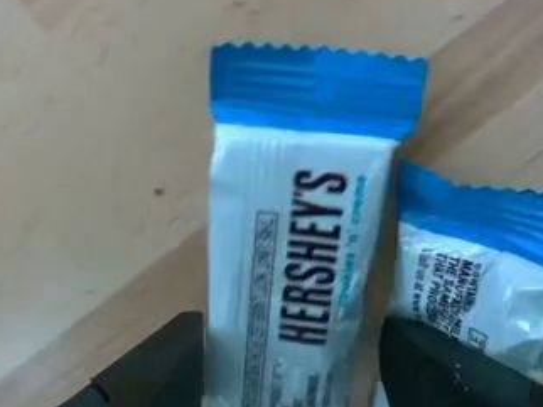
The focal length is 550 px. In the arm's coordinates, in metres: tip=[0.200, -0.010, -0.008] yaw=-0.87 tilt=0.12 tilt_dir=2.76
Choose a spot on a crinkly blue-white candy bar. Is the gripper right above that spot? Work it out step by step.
Crinkly blue-white candy bar: pixel (294, 279)
Where the gripper would land: (310, 342)
Error right in the picture ≈ -0.004 m
Error up in the picture ≈ 0.019 m
Picture right, in the arm's axes = (cos(yaw), sin(yaw)) = (cos(-0.87), sin(-0.87)) = (0.645, -0.764)
Picture up, in the arm's axes = (-sin(yaw), cos(yaw)) = (0.764, 0.645)
Move = error right · picture right + error up · picture up = -0.004 · (0.645, -0.764) + 0.019 · (0.764, 0.645) = (0.012, 0.015) m
Goal = tip + move = (0.200, -0.010) + (0.012, 0.015) = (0.212, 0.005) m
Distance to move = √(0.012² + 0.015²) = 0.019 m
Lined up (within 0.02 m)? 0.019 < 0.02, so yes
